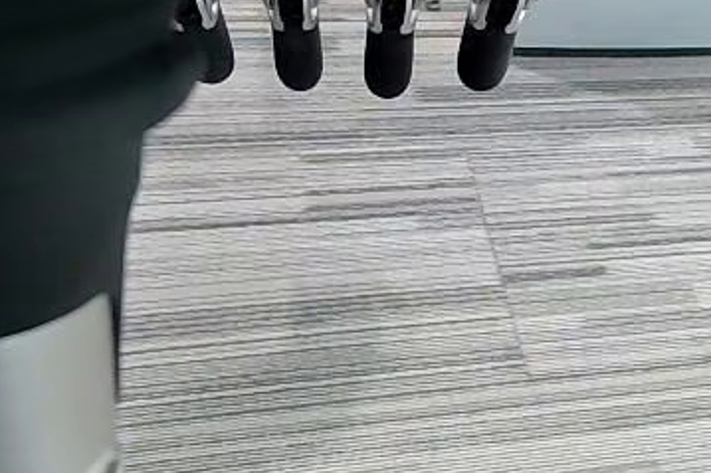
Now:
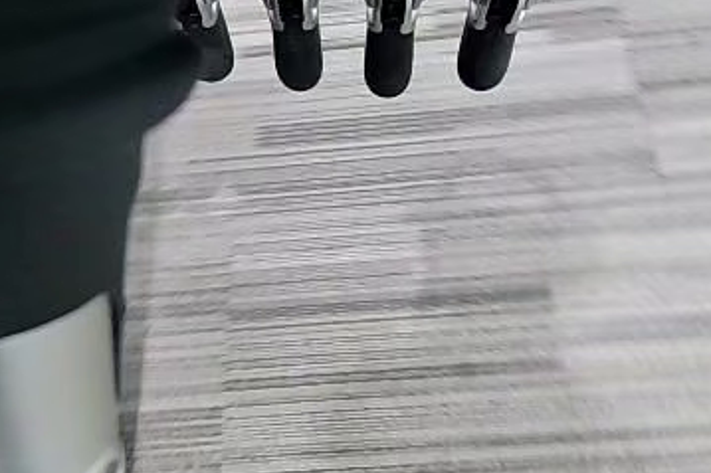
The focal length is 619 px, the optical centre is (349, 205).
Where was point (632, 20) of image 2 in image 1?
[488, 209]
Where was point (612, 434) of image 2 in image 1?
out of view
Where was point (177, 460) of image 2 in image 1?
out of view
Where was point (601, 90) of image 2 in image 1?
[466, 280]
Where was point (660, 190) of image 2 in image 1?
[528, 389]
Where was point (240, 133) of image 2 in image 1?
hidden
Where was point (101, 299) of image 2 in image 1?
on the gripper
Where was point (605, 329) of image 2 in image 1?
out of view
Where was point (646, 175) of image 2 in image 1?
[514, 372]
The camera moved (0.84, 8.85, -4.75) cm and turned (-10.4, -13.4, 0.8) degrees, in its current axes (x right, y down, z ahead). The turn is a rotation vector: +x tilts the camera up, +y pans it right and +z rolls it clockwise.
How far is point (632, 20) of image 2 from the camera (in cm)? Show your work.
In image 1: (488, 209)
Lens distortion: small
Corrected for the turn = (488, 209) rotated by (10.4, 13.4, -0.8) degrees = (655, 87)
Shift in y = 87 - 20 = 67 px
Pixels from centre = 87 - 205 = -118 px
Depth = (focal length * move down - pixels from centre * move ahead) / shift = (619 * 8.85 - (-118) * (-4.75)) / 67 = (5478.15 - 560.5) / 67 = 4917.65 / 67 = 73.4 cm
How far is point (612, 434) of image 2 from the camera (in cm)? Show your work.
In image 1: out of view, so can't triangulate
Depth by eye ≈ 56.8 cm
